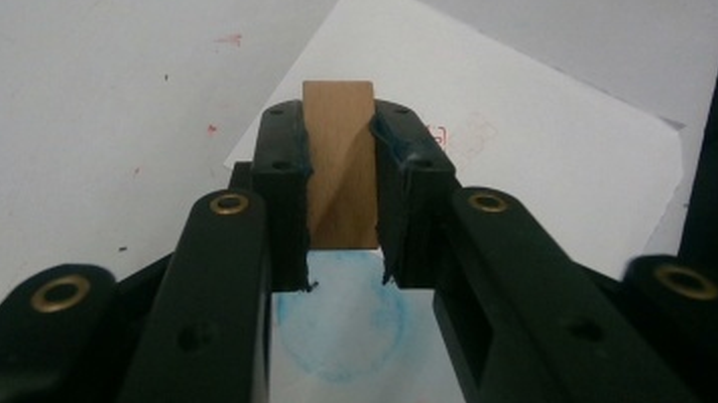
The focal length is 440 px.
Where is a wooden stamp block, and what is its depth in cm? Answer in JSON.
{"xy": [339, 162], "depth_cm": 10.3}
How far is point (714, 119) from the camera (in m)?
0.184
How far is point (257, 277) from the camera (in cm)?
6.2
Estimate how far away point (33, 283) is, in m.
0.062
